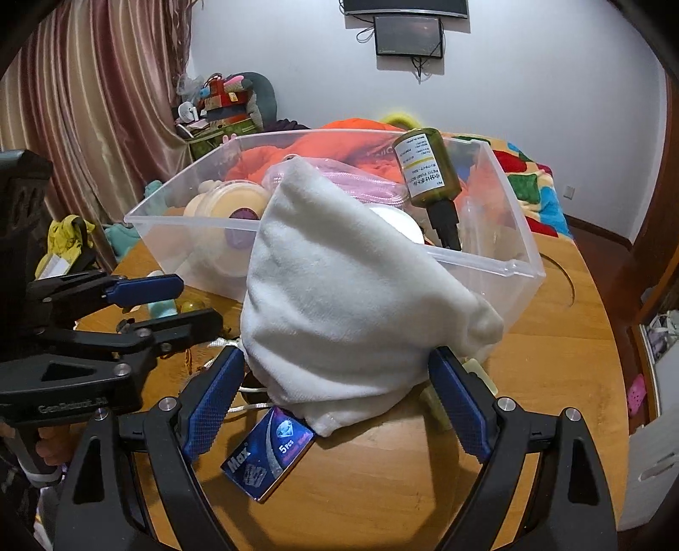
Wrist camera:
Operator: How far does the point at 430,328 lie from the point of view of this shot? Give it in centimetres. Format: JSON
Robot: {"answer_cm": 8.8}
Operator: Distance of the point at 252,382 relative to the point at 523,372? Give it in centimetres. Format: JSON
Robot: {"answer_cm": 16.6}
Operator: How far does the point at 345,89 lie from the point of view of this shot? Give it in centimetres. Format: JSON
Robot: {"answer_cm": 137.6}
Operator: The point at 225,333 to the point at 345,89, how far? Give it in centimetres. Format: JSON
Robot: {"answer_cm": 177.4}
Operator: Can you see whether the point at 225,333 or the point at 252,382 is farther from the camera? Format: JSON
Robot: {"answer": "point at 225,333"}
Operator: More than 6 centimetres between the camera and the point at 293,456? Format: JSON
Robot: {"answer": true}
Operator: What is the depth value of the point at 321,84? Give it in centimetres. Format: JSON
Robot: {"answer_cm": 138.2}
